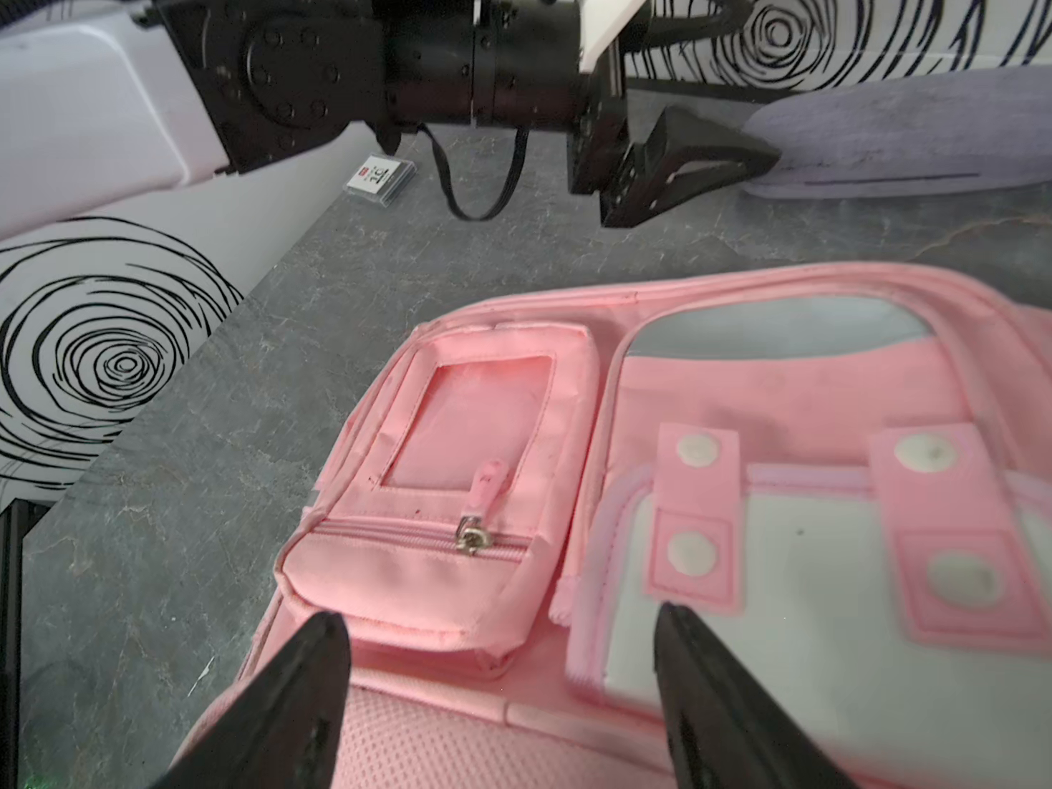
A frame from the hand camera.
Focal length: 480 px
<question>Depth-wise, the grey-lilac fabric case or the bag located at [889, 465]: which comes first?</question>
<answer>bag</answer>
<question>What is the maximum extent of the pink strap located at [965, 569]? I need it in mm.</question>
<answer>54</answer>
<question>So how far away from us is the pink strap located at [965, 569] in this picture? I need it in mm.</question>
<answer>111</answer>
